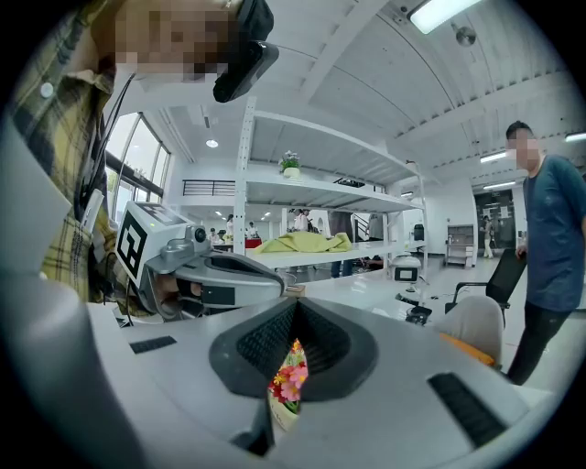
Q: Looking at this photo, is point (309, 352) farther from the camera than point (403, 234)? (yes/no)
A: No.
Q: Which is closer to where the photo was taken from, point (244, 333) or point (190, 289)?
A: point (244, 333)
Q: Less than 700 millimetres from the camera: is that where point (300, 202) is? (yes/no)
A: No.
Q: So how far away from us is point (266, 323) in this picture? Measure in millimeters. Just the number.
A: 69
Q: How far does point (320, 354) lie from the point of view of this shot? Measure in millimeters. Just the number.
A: 73
